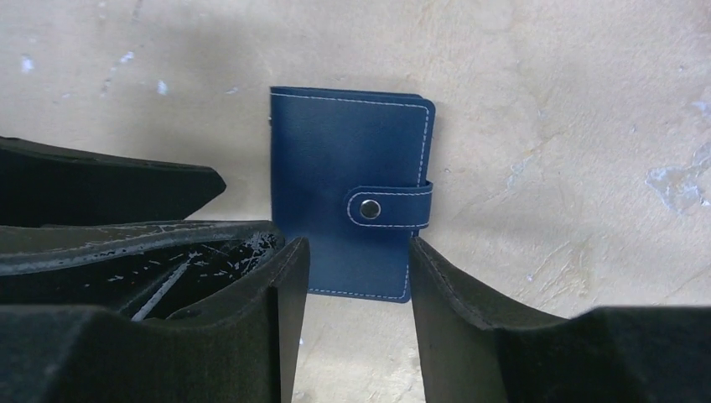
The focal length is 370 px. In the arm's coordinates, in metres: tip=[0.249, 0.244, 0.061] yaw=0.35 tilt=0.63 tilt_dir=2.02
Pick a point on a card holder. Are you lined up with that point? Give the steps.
Card holder: at (351, 136)
Spot straight below the gripper: (362, 224)
Gap right in the image ≈ -0.006 m
Gap up in the image ≈ 0.043 m
Image right, in the arm's axes = (cos(yaw), sin(yaw)) = (cos(0.35), sin(0.35)) = (0.939, 0.343)
Image up, in the arm's axes = (-sin(yaw), cos(yaw)) = (-0.343, 0.939)
Move = gap right × image right + gap up × image up = -0.006 × (0.939, 0.343) + 0.043 × (-0.343, 0.939) = (-0.020, 0.038) m
New position = tip + move = (0.249, 0.244) + (-0.020, 0.038) = (0.229, 0.282) m
Length of the move = √((-0.020)² + 0.038²) = 0.043 m
Lined up (within 0.02 m)? 0.043 ≥ 0.02, so no
